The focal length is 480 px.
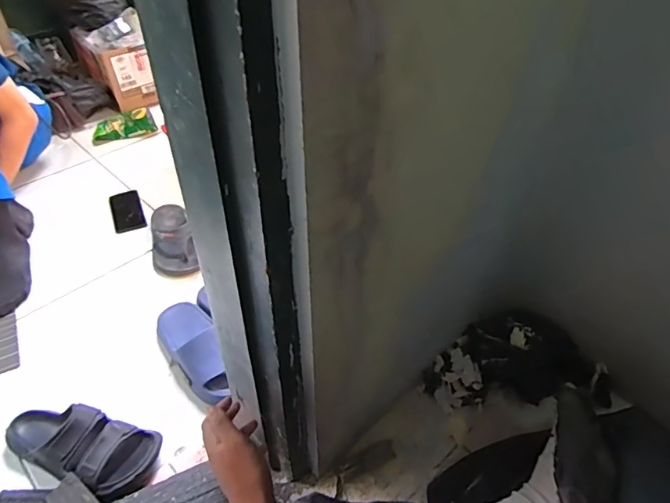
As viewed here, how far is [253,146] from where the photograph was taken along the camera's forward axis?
1.181ft

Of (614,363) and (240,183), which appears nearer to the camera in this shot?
(240,183)

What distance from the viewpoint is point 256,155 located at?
365 mm

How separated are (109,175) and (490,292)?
1.139m

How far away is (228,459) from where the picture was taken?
521 mm

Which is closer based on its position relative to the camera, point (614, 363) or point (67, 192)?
point (614, 363)

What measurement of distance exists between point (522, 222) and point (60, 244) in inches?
42.68

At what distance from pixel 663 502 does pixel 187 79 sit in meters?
0.717

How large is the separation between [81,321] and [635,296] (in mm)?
1154

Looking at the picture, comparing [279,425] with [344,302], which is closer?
[344,302]

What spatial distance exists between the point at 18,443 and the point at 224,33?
79.9 cm

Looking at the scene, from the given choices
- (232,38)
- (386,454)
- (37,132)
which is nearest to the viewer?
(232,38)

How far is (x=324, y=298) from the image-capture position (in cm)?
49.8

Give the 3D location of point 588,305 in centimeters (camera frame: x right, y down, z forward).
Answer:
(45.5, 9.6, 87.1)

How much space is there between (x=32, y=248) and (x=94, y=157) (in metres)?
0.428

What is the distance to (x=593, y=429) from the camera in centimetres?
67.0

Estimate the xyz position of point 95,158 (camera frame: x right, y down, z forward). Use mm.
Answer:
(-748, -290, 1515)

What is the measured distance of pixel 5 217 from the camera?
43.16 inches

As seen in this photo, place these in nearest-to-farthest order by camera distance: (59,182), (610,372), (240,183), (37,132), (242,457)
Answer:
1. (240,183)
2. (242,457)
3. (610,372)
4. (37,132)
5. (59,182)

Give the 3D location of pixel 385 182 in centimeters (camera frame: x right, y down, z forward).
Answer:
(5.0, -6.8, 48.1)

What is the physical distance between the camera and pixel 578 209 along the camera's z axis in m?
0.842

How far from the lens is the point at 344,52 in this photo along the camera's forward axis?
0.351m

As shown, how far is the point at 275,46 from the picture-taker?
1.073 ft
